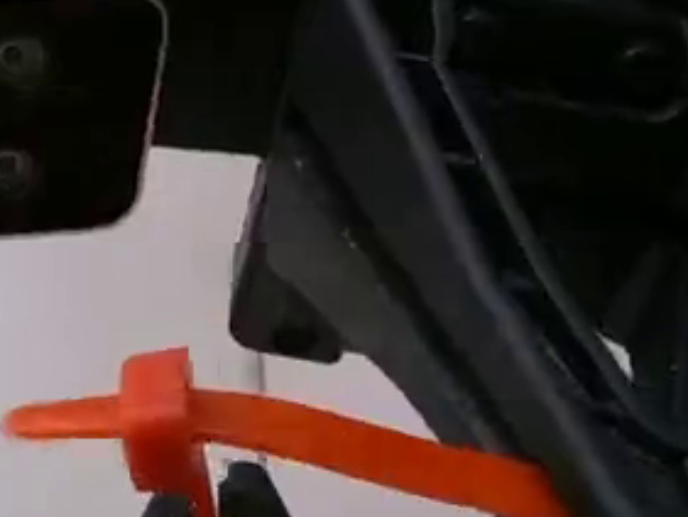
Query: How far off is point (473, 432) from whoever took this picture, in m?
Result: around 0.096 m
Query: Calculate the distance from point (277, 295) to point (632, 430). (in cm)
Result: around 7.5 cm
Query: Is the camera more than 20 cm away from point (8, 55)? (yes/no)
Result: no
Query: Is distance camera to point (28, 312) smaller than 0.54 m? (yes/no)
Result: no
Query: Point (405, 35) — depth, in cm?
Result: around 11.6 cm
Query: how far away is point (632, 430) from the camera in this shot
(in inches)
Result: around 3.4 in
